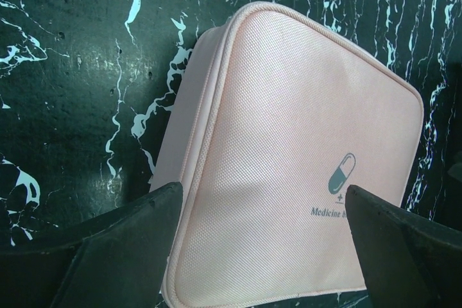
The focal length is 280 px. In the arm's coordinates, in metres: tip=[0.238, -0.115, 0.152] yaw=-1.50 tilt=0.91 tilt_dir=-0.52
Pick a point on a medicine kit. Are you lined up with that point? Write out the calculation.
Medicine kit: pixel (289, 142)
Spot straight below the gripper: (233, 178)
Offset right in the picture ~ 0.044 m
Offset up in the picture ~ 0.020 m
Picture right, in the arm's axes = (cos(yaw), sin(yaw)) = (cos(-1.50), sin(-1.50)) = (0.071, -0.997)
Picture up, in the arm's axes = (-sin(yaw), cos(yaw)) = (0.997, 0.071)
Move = offset right * picture right + offset up * picture up = 0.044 * (0.071, -0.997) + 0.020 * (0.997, 0.071) = (0.023, -0.042) m
New position = tip + move = (0.238, -0.115) + (0.023, -0.042) = (0.261, -0.157) m
Distance to move = sqrt(0.023**2 + (-0.042)**2) = 0.048 m
Lined up (within 0.02 m)? 0.048 >= 0.02, so no
